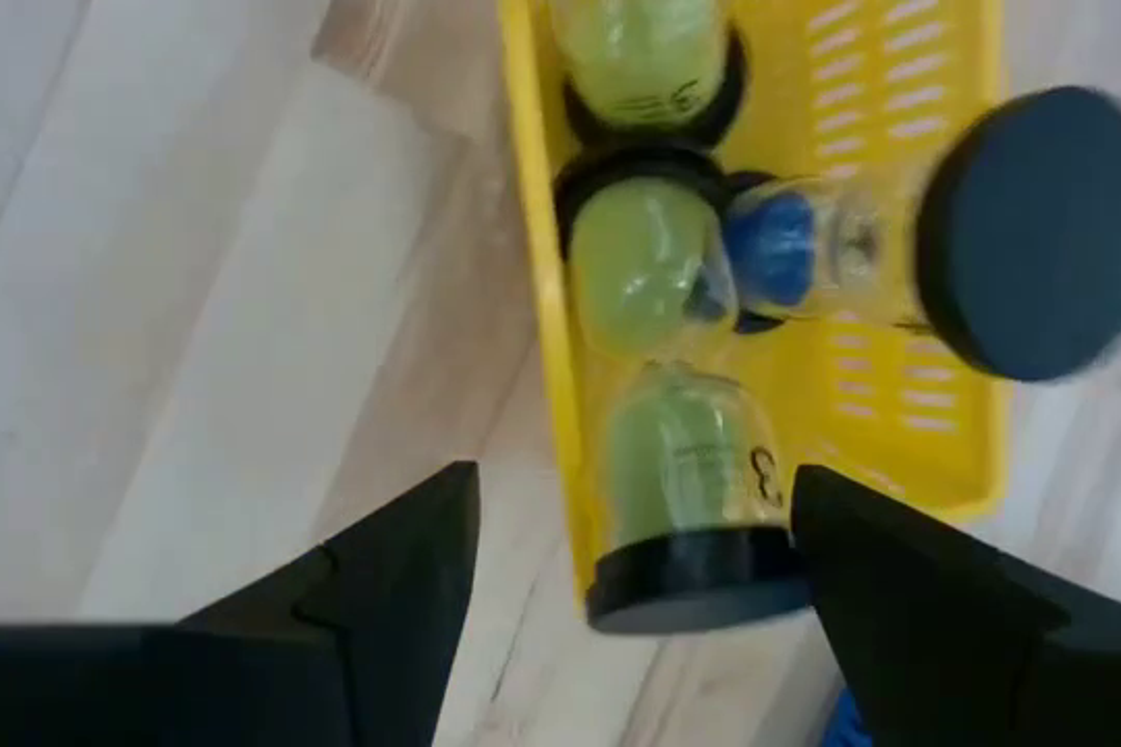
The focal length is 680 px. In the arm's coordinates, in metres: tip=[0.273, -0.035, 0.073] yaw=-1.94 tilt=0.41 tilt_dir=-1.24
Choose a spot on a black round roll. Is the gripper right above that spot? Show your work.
Black round roll: at (1041, 206)
Where the gripper would land: (611, 474)
Error right in the picture: about 0.059 m
Error up in the picture: about 0.045 m
Picture right, in the arm's axes = (cos(yaw), sin(yaw)) = (cos(-1.94), sin(-1.94)) = (-0.361, -0.933)
Picture up, in the arm's axes = (-sin(yaw), cos(yaw)) = (0.933, -0.361)
Move = error right * picture right + error up * picture up = 0.059 * (-0.361, -0.933) + 0.045 * (0.933, -0.361) = (0.021, -0.071) m
Target = tip + move = (0.273, -0.035) + (0.021, -0.071) = (0.294, -0.106) m
Distance to move = sqrt(0.021^2 + (-0.071)^2) = 0.074 m
Lined up (within 0.02 m)? 0.074 >= 0.02, so no
